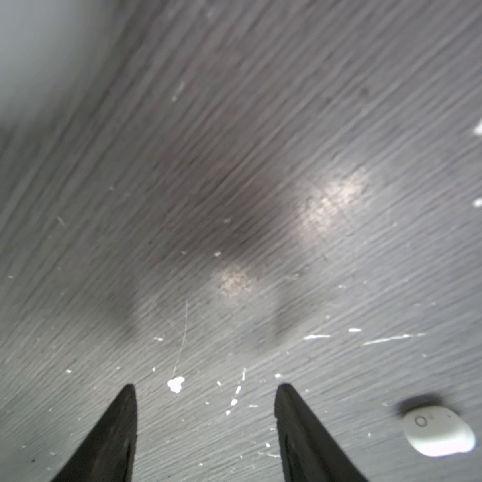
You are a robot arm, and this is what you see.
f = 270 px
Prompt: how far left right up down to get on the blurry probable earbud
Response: right by 9.3 cm and down by 2.4 cm

